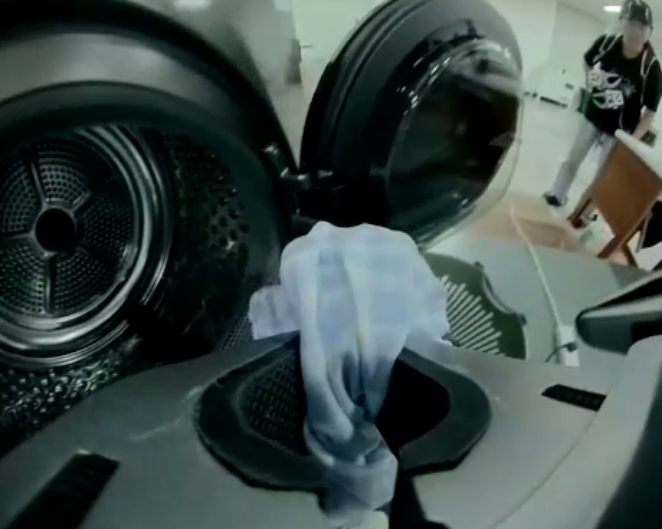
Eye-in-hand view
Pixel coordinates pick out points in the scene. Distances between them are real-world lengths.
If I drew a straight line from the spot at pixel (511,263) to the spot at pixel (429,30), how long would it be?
About 80.9cm.
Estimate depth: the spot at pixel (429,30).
Roughly 12.4cm.
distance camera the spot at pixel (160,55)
I'd estimate 6.7cm.
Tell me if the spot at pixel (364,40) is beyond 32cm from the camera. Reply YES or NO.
NO
